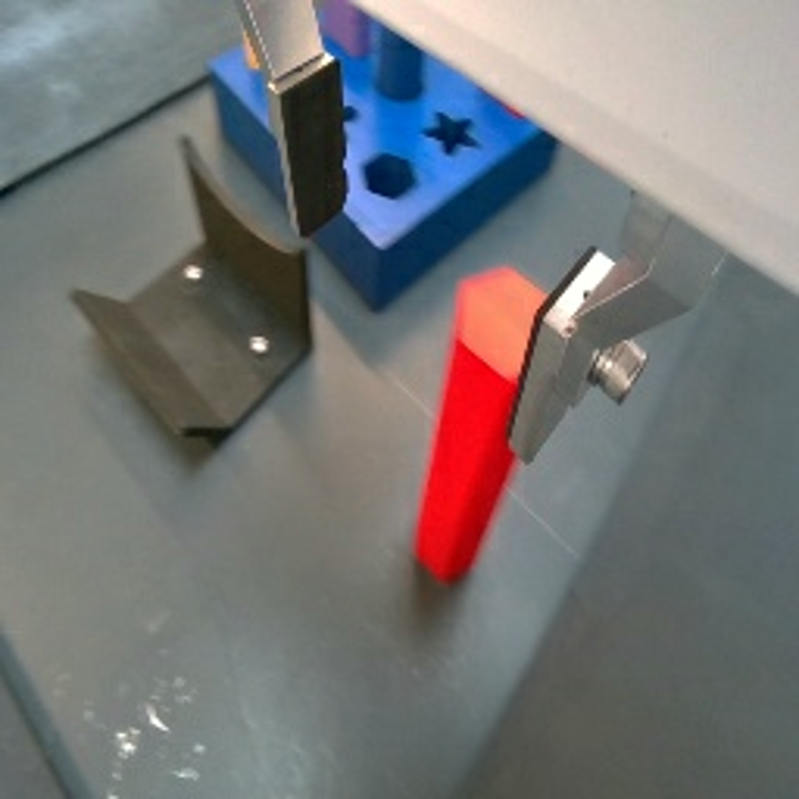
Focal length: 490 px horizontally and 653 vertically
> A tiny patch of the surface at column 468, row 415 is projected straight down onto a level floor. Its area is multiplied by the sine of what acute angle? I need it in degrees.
0°
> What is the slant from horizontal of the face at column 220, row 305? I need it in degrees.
0°
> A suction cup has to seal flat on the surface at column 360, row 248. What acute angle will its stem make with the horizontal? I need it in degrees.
0°
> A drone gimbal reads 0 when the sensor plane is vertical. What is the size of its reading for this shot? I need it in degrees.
55°
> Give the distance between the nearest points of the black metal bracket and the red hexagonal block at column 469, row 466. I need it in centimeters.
12.0 cm
